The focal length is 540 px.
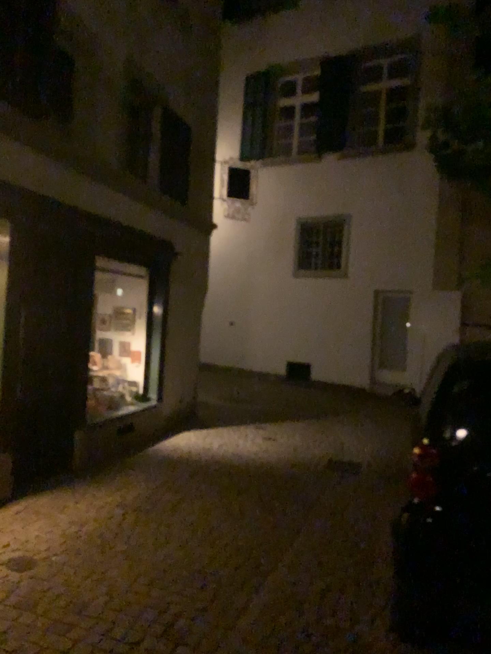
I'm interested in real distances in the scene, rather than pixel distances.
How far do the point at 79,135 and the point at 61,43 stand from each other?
0.72m

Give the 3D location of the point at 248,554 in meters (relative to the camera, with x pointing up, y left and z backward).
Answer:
(-1.60, -0.02, -3.68)

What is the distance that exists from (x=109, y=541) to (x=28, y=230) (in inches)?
96.7

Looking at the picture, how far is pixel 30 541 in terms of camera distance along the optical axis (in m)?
3.53

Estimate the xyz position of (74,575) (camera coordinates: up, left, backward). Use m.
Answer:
(-1.50, 1.00, -3.17)

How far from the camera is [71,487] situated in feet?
15.0

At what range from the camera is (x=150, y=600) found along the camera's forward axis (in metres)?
3.01

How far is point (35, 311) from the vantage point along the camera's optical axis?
4.50m

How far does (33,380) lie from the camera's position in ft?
14.8

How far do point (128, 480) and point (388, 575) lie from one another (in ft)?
8.04

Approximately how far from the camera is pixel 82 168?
480 centimetres

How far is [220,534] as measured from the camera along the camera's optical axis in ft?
13.0

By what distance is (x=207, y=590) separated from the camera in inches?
125

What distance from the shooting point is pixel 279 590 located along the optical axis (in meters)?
3.24

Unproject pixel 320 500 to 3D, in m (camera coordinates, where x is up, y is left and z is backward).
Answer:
(-1.62, -0.67, -4.82)
